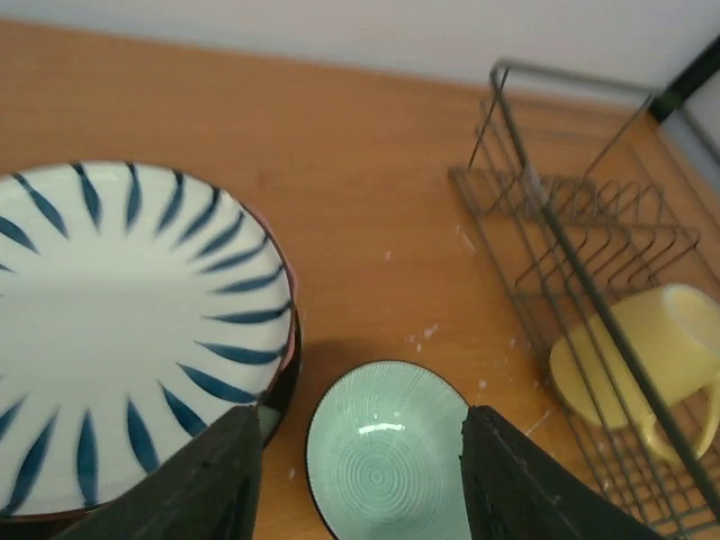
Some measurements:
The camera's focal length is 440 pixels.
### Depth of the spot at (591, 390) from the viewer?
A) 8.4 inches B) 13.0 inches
B)

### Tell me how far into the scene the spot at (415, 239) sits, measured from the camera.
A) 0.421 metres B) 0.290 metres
A)

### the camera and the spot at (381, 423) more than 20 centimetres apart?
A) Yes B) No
A)

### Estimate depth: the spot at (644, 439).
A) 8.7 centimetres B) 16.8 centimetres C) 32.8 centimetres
C)

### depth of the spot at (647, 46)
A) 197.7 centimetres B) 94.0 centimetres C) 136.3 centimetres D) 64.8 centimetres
D)

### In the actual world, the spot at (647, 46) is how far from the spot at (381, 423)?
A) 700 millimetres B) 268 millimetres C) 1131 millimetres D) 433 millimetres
A)

